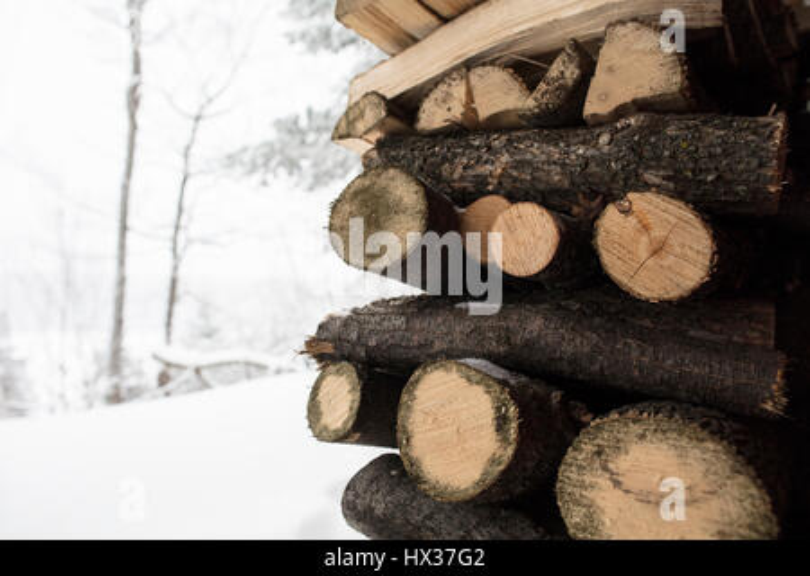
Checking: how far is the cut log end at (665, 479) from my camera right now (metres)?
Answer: approx. 0.451 m
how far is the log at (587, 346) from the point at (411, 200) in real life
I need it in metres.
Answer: approx. 0.216 m
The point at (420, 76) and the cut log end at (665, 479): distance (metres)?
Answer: approx. 0.527 m
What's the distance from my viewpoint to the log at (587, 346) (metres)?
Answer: approx. 0.563 m
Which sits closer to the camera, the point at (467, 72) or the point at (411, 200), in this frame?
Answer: the point at (411, 200)
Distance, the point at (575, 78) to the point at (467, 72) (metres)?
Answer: approx. 0.145 m
